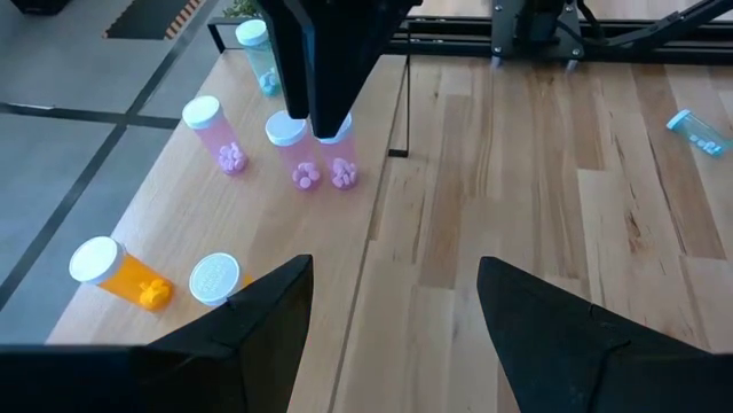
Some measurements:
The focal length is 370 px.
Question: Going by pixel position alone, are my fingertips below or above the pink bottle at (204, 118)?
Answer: below

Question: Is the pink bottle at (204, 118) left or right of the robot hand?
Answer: left

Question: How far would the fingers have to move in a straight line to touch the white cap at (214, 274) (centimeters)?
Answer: 11.9 cm

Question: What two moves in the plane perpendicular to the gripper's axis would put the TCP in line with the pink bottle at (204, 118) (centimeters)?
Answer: 12.5 cm left, 2.7 cm up

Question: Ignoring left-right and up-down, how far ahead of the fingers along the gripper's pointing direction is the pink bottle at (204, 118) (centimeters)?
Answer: 16.5 cm

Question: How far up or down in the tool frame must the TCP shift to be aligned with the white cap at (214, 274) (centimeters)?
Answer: 4.0 cm down

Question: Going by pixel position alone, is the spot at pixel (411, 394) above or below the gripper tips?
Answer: below

